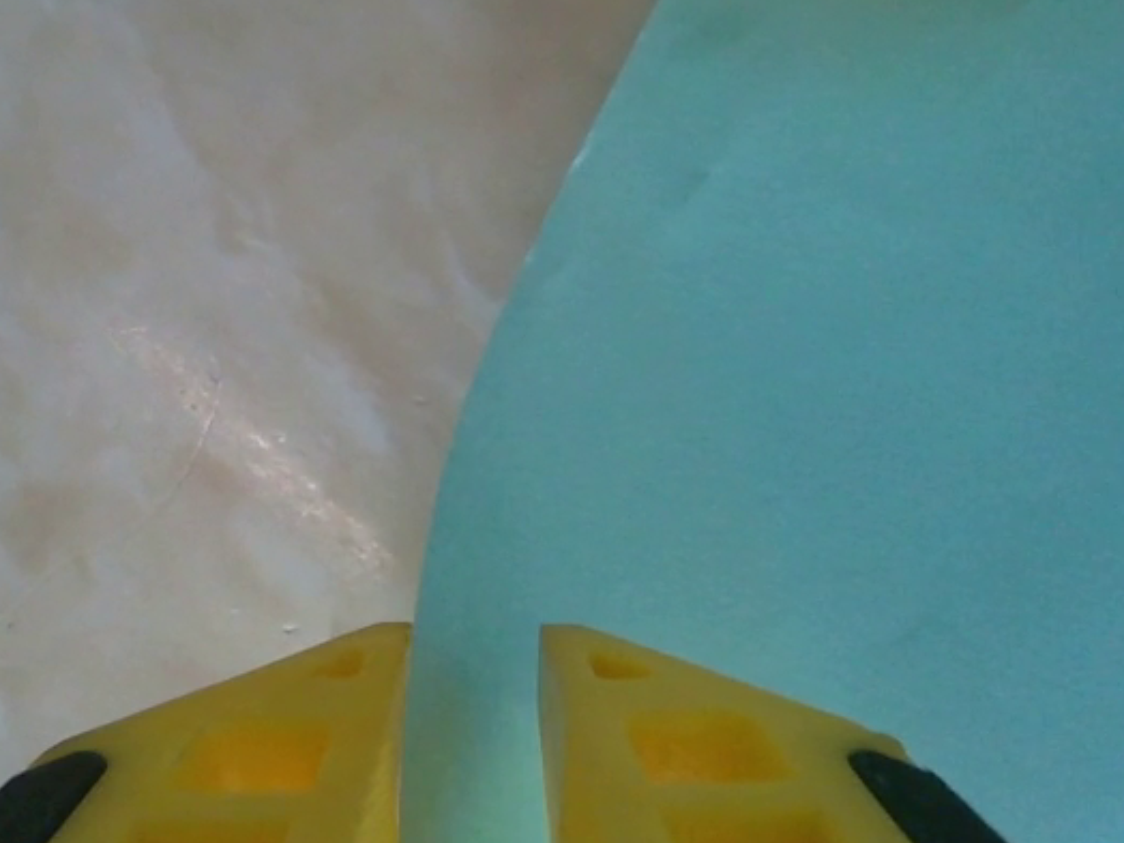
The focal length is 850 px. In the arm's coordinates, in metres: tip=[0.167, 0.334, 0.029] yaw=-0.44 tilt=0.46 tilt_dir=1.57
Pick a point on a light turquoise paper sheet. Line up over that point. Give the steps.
Light turquoise paper sheet: pixel (809, 430)
Where the gripper would land: (508, 608)
Error right in the picture ≈ 0.038 m
Error up in the picture ≈ 0.026 m
Picture right, in the arm's axes = (cos(yaw), sin(yaw)) = (cos(-0.44), sin(-0.44)) = (0.905, -0.426)
Picture up, in the arm's axes = (-sin(yaw), cos(yaw)) = (0.426, 0.905)
Move = error right · picture right + error up · picture up = 0.038 · (0.905, -0.426) + 0.026 · (0.426, 0.905) = (0.045, 0.007) m
Goal = tip + move = (0.167, 0.334) + (0.045, 0.007) = (0.212, 0.341) m
Distance to move = √(0.045² + 0.007²) = 0.046 m
Already lined up (within 0.02 m)? 0.046 ≥ 0.02, so no
